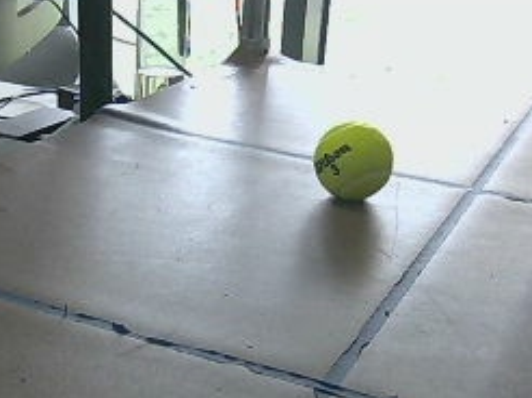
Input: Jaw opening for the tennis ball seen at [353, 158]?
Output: roughly 6.5 cm
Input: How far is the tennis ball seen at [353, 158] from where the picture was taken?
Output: About 84.1 cm.
